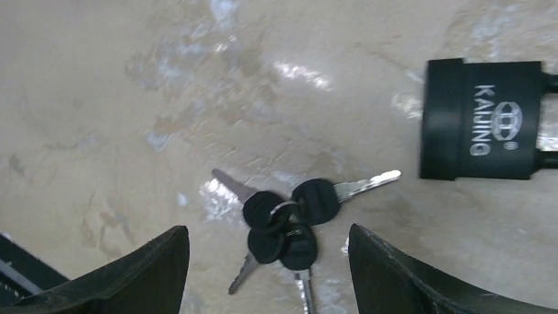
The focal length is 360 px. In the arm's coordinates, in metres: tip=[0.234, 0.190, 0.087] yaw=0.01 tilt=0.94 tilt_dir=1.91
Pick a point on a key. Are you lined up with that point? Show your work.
Key: at (319, 198)
Where the gripper would land if lowered straight down: (315, 220)
Offset right in the image: about 0.002 m
Offset up in the image: about 0.013 m
Image right, in the arm's axes = (cos(yaw), sin(yaw)) = (cos(0.01), sin(0.01)) = (1.000, 0.010)
Image up, in the arm's axes = (-sin(yaw), cos(yaw)) = (-0.010, 1.000)
Move = offset right * image right + offset up * image up = 0.002 * (1.000, 0.010) + 0.013 * (-0.010, 1.000) = (0.002, 0.013) m
New position = tip + move = (0.234, 0.190) + (0.002, 0.013) = (0.236, 0.203) m
Length of the move = sqrt(0.002^2 + 0.013^2) = 0.013 m
Lined up (within 0.02 m)? 0.013 < 0.02, so yes
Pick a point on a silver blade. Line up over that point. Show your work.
Silver blade: at (346, 191)
Where the gripper would land if lowered straight down: (315, 220)
Offset right in the image: about 0.016 m
Offset up in the image: about 0.018 m
Image right, in the arm's axes = (cos(yaw), sin(yaw)) = (cos(0.01), sin(0.01)) = (1.000, 0.010)
Image up, in the arm's axes = (-sin(yaw), cos(yaw)) = (-0.010, 1.000)
Move = offset right * image right + offset up * image up = 0.016 * (1.000, 0.010) + 0.018 * (-0.010, 1.000) = (0.016, 0.018) m
New position = tip + move = (0.234, 0.190) + (0.016, 0.018) = (0.250, 0.208) m
Length of the move = sqrt(0.016^2 + 0.018^2) = 0.024 m
Lined up to begin with (within 0.02 m)? 0.024 >= 0.02, so no
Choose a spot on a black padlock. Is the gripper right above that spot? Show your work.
Black padlock: at (481, 106)
Where the gripper would land if lowered straight down: (315, 220)
Offset right in the image: about 0.083 m
Offset up in the image: about 0.056 m
Image right, in the arm's axes = (cos(yaw), sin(yaw)) = (cos(0.01), sin(0.01)) = (1.000, 0.010)
Image up, in the arm's axes = (-sin(yaw), cos(yaw)) = (-0.010, 1.000)
Move = offset right * image right + offset up * image up = 0.083 * (1.000, 0.010) + 0.056 * (-0.010, 1.000) = (0.082, 0.057) m
New position = tip + move = (0.234, 0.190) + (0.082, 0.057) = (0.316, 0.247) m
Length of the move = sqrt(0.082^2 + 0.057^2) = 0.100 m
Lined up (within 0.02 m)? 0.100 >= 0.02, so no
